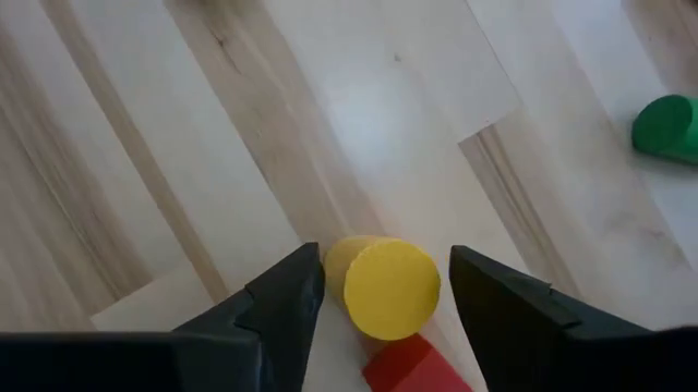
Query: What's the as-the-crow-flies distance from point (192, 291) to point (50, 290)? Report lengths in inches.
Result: 2.1in
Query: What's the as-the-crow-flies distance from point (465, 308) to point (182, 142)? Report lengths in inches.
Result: 5.0in
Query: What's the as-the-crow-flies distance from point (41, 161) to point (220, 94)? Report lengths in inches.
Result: 2.9in
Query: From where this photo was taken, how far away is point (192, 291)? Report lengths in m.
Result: 0.146m
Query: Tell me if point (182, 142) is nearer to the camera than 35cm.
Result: yes
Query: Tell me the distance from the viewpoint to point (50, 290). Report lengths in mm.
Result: 136mm
